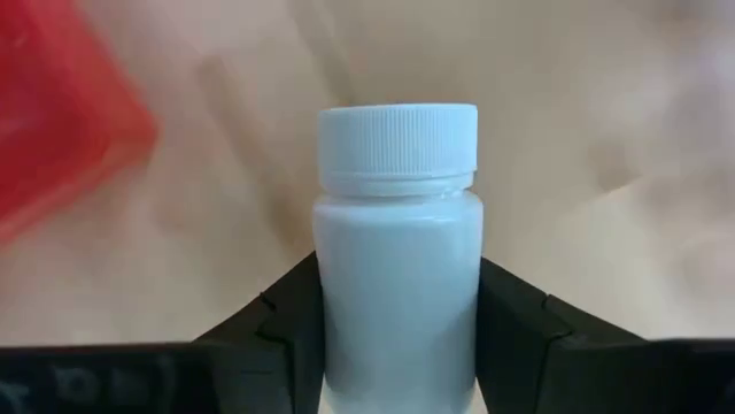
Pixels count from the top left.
Determine the 3D coordinates of the white bottle in the camera frame, defined as x right, y down, z forward, and express them in cm. Answer: 0.6, 0.1, 7.3
